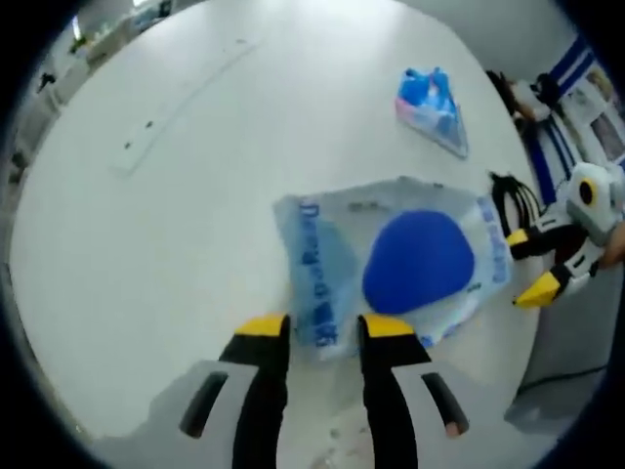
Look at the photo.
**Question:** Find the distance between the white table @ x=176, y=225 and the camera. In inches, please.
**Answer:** 5.2 inches

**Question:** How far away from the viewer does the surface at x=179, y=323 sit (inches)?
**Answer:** 4.5 inches

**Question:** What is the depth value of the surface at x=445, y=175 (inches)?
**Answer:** 7.5 inches

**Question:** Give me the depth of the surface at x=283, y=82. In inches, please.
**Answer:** 7.4 inches

